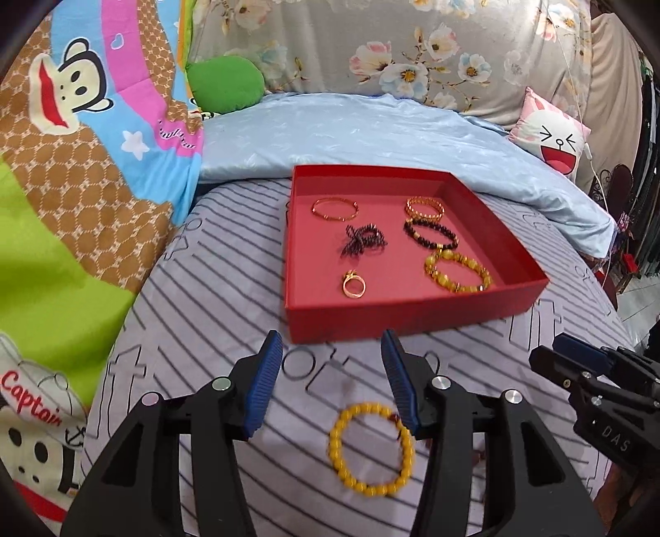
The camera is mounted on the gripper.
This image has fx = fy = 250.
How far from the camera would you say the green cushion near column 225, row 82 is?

Roughly 68.1 cm.

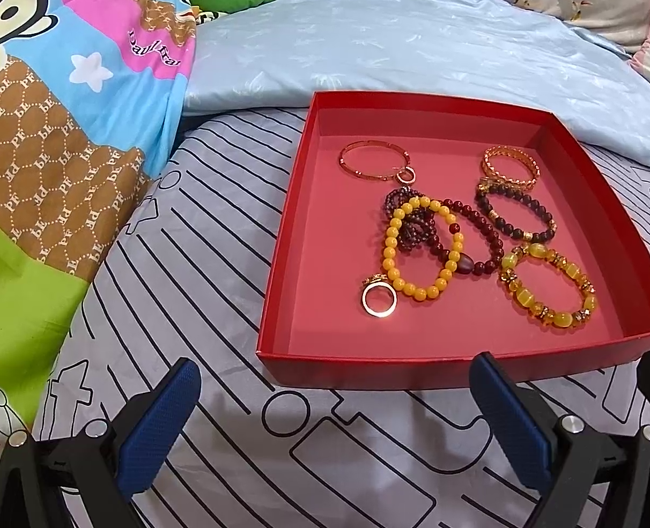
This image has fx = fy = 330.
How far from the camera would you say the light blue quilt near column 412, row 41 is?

Roughly 39.9 cm.

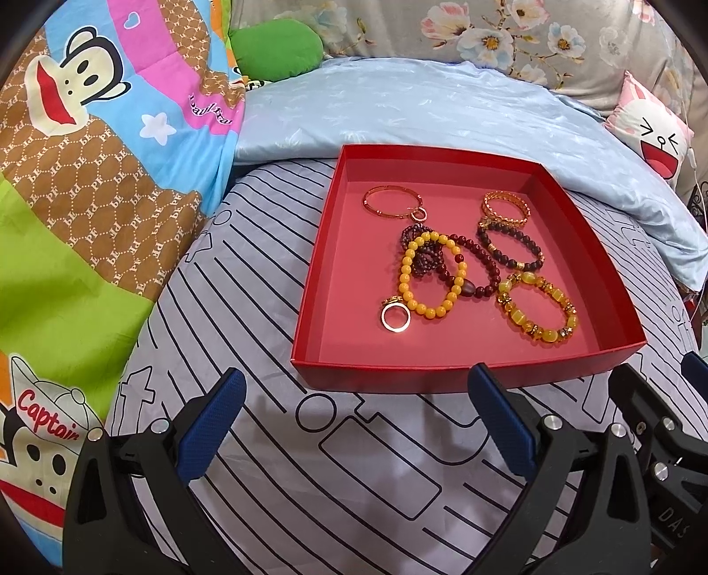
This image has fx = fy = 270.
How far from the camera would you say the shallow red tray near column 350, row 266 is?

Roughly 22.3 cm.

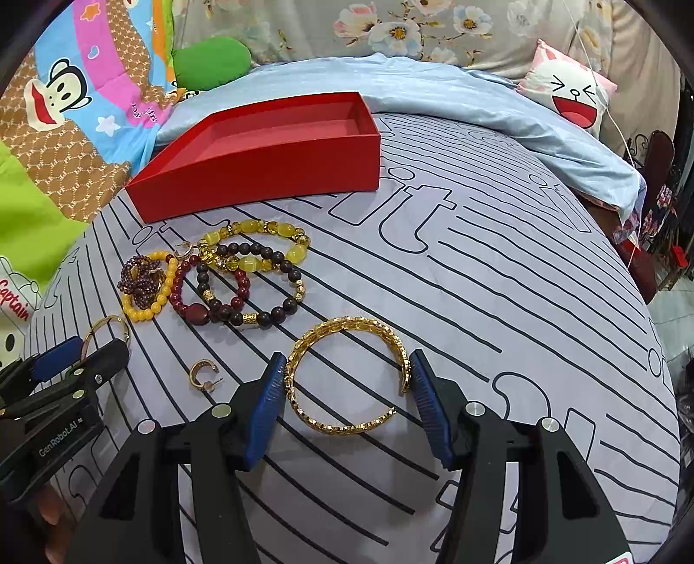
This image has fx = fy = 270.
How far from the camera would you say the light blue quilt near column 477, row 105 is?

Roughly 37.0 cm.

